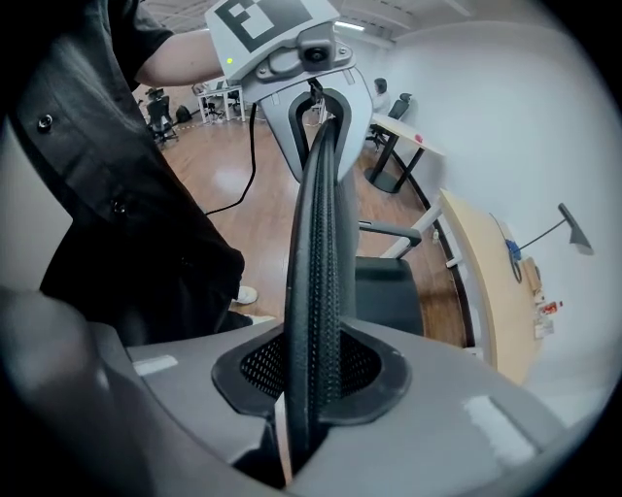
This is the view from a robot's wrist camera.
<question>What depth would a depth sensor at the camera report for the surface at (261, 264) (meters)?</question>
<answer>About 1.07 meters</answer>
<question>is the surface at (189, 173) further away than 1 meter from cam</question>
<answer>Yes</answer>
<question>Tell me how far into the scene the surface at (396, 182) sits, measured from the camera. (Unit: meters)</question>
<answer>About 1.89 meters</answer>
